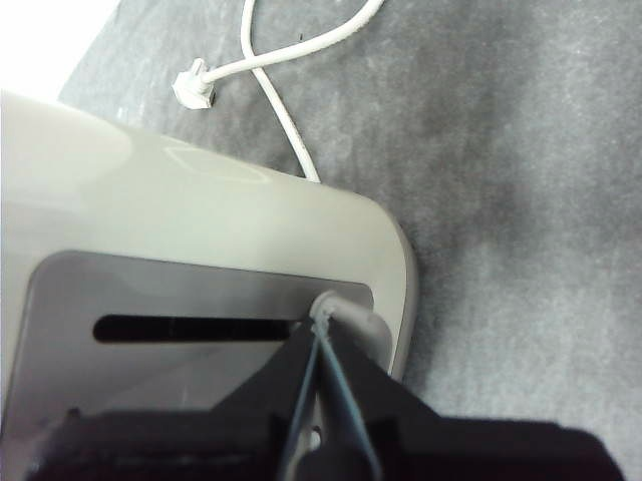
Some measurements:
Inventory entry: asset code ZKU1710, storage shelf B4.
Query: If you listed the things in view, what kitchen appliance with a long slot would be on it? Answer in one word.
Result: Toaster
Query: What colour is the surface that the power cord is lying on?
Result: The surface under the cord is grey.
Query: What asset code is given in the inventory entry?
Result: ZKU1710
Query: Which of the spot at pixel (563, 314) and the spot at pixel (108, 164) is at the front, depth-wise?
Result: spot at pixel (108, 164)
Query: Next, the distance between the spot at pixel (590, 181) and the point near (346, 315). Report lengths in mm. Roughly is fine. Digits only.
Result: 96
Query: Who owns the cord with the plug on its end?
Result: I can't tell from the photo who owns the cord.
Query: Would the point near (346, 315) be more than 60 millimeters from the camera in this shot?
Result: Yep
